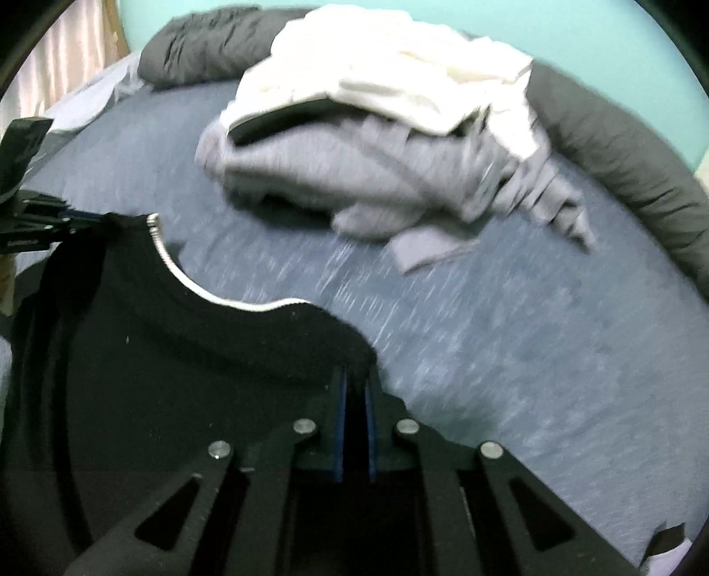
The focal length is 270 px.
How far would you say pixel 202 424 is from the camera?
0.396 ft

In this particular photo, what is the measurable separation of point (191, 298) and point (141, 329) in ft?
0.14

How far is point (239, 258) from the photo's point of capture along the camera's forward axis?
0.679ft

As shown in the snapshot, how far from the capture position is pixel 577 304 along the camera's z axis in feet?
0.69

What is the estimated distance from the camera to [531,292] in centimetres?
21.1

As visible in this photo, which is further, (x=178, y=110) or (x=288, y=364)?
(x=178, y=110)

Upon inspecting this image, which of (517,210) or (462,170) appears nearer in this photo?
(462,170)

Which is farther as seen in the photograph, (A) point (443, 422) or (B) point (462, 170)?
(B) point (462, 170)

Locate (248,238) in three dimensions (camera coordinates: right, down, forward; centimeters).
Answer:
(-9.0, -5.6, 21.8)

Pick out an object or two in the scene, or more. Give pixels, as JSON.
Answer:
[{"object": "white-trimmed neckline", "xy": [248, 305]}, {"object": "dark grey duvet", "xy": [621, 146]}]

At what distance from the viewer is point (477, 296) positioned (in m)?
0.20

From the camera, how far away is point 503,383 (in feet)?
0.56

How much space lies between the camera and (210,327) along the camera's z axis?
0.14 meters

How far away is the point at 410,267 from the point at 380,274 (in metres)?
0.03

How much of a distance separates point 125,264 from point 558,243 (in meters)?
0.43

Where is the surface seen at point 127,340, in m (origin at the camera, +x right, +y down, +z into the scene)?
(-0.152, 0.024, 0.136)

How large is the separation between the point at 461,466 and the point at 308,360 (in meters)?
0.09

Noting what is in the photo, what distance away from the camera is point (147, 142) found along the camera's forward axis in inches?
12.12
